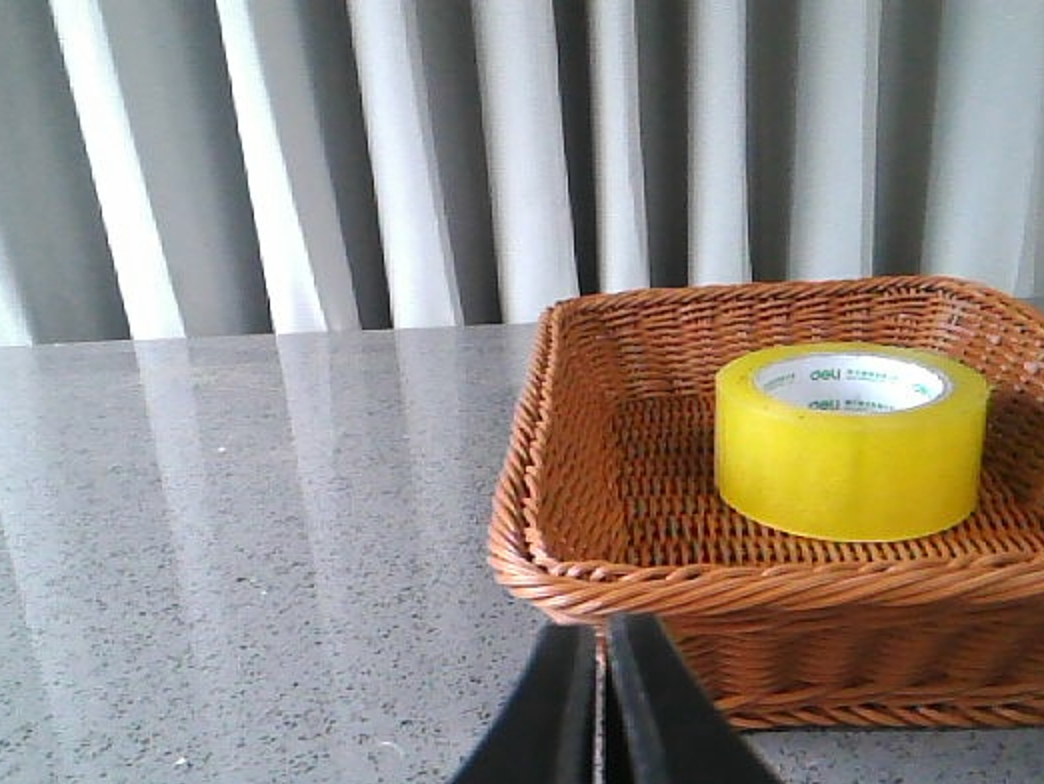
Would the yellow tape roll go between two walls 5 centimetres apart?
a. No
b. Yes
a.
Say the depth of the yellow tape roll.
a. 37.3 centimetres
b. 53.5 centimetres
a.
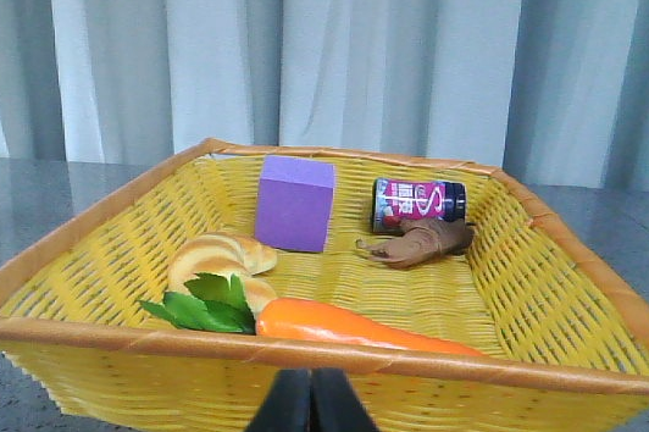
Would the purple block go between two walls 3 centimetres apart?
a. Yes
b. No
b.
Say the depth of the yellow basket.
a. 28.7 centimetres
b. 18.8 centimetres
a.
